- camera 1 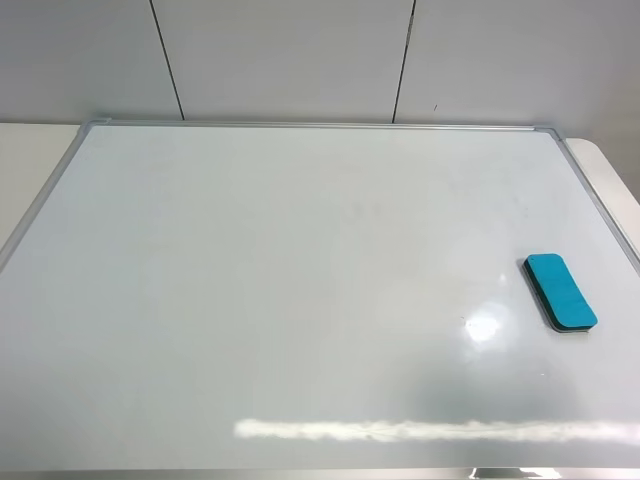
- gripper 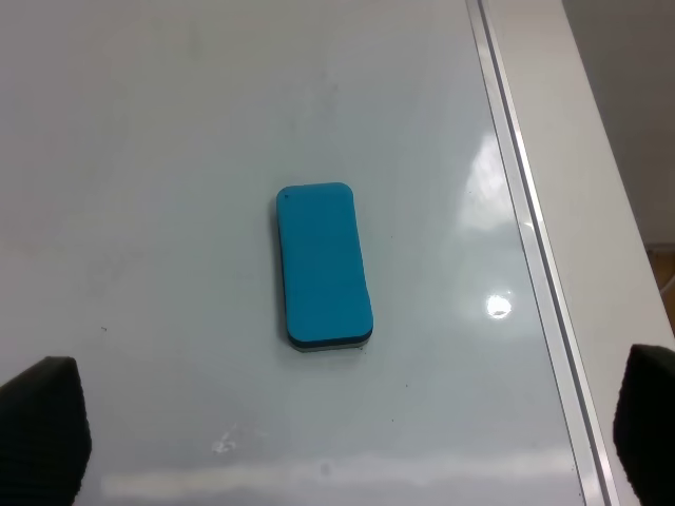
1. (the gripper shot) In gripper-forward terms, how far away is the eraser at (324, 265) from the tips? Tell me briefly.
Approx. 29.5 centimetres.
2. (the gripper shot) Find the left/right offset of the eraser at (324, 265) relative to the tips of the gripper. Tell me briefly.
Something like 1.1 centimetres to the left.
